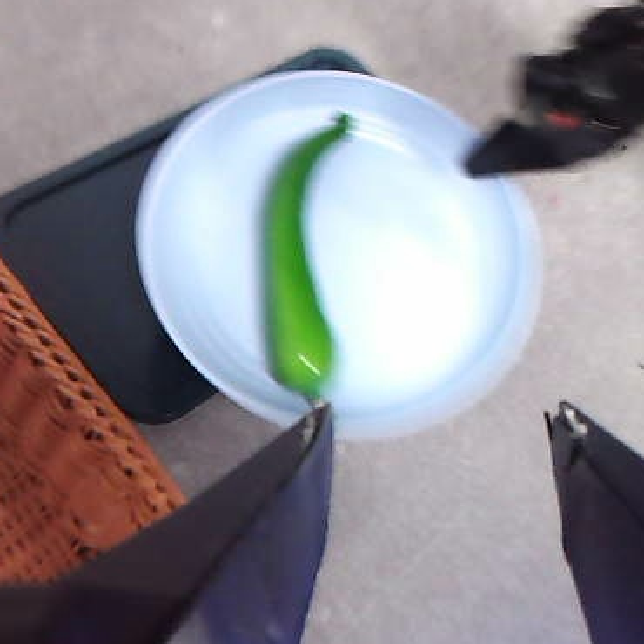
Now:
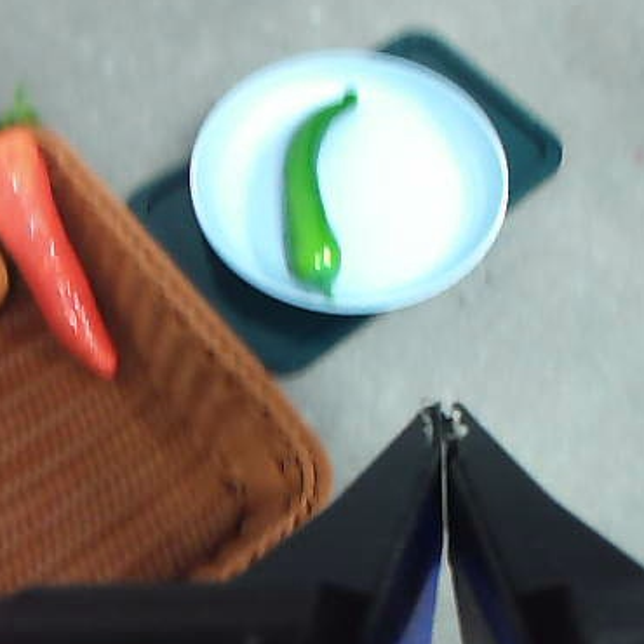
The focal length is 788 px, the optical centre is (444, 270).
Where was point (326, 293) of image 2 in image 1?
hidden
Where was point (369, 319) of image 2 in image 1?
hidden
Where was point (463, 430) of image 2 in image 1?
on the gripper
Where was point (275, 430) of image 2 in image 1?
[141, 494]
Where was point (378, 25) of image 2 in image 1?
[288, 37]
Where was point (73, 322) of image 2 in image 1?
out of view
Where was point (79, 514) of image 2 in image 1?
out of view
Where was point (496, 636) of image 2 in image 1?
on the gripper
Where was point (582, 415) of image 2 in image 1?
[482, 473]
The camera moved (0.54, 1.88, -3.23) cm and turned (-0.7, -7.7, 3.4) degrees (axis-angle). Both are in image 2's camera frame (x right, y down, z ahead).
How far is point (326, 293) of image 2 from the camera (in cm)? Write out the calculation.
Same point in image 1: hidden, so can't triangulate
Estimated depth ≈ 47.5 cm
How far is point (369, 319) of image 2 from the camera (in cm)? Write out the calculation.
Same point in image 1: hidden, so can't triangulate
Estimated depth ≈ 47.7 cm
